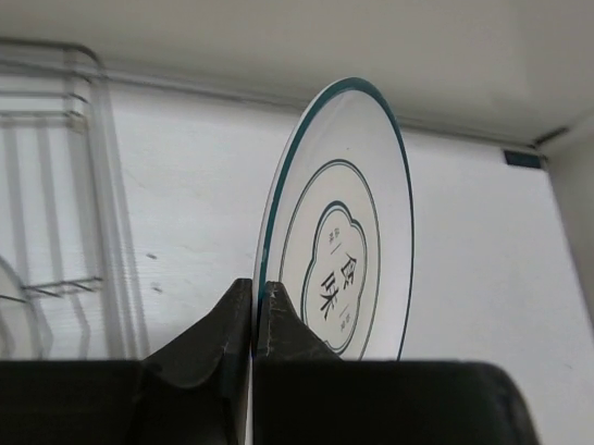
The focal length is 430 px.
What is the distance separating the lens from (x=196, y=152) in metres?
0.545

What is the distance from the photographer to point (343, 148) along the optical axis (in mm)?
187

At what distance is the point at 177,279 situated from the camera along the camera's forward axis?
482mm

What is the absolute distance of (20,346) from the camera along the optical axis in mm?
378

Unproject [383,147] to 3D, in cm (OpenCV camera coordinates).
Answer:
(4.2, -3.6, 21.1)

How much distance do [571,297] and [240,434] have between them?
84.2 centimetres

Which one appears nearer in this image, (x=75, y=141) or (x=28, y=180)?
(x=28, y=180)

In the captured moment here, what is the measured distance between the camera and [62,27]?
466 mm

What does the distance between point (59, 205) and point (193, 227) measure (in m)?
0.148

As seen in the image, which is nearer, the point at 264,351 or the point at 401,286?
the point at 264,351

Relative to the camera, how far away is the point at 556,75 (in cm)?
66.8

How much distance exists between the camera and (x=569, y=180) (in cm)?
88.8

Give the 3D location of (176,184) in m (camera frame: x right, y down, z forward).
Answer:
(-0.148, -0.046, 0.520)

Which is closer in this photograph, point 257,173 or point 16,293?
point 16,293

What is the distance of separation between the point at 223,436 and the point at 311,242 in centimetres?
11.3

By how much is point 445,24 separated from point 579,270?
1.802 feet

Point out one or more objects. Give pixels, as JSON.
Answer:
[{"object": "clear plate", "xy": [345, 250]}]

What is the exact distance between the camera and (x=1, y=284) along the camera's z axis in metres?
0.365
